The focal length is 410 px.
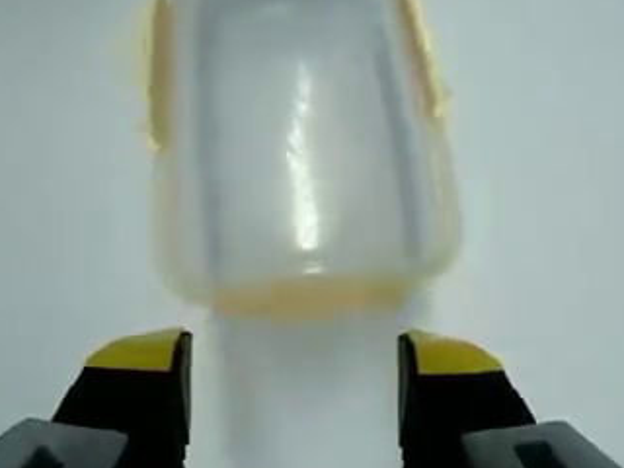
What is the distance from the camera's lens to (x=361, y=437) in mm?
198

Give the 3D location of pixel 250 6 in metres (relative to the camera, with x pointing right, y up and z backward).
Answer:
(-0.037, 0.138, -0.224)

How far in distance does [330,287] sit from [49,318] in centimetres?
16.3

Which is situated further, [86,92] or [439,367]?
[86,92]

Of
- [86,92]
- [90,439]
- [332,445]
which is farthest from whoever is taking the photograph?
[86,92]

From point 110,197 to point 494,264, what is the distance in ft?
0.698

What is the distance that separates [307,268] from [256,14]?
153mm

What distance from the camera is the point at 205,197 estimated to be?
8.35 inches

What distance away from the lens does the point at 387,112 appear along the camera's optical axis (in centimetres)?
21.5

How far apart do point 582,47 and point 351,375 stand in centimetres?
25.3

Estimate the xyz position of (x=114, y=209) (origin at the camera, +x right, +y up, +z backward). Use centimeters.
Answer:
(-11.0, 1.0, -21.2)

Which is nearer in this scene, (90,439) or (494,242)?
(90,439)

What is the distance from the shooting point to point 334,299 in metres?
0.206

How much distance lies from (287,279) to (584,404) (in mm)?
195

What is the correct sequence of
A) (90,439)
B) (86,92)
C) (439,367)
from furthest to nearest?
(86,92) > (439,367) > (90,439)

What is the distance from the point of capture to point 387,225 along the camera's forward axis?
20.9cm

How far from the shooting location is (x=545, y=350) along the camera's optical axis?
0.656ft

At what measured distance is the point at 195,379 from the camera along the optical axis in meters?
0.202

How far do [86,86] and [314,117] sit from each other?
0.147 meters

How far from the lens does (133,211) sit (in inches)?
8.34

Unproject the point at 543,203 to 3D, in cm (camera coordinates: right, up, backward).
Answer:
(13.0, 1.2, -20.8)

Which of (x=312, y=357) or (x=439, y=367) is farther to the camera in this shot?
(x=312, y=357)

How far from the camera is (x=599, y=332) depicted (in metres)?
0.200
